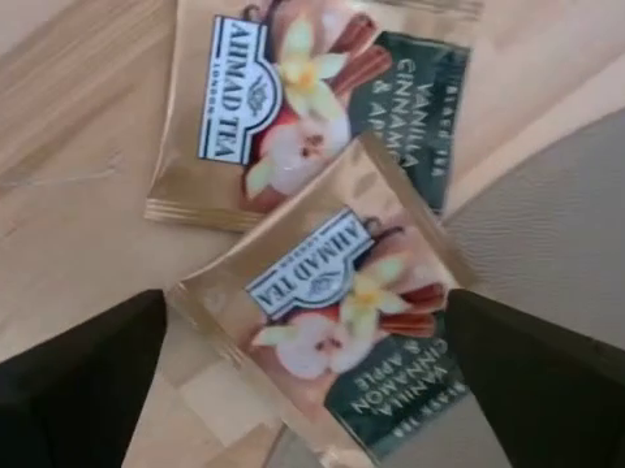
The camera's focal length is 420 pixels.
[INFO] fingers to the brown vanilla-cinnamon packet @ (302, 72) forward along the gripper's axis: 1 centimetre
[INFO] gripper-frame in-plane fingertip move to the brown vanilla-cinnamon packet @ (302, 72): 0.1 inches to the left; 2.3 inches up
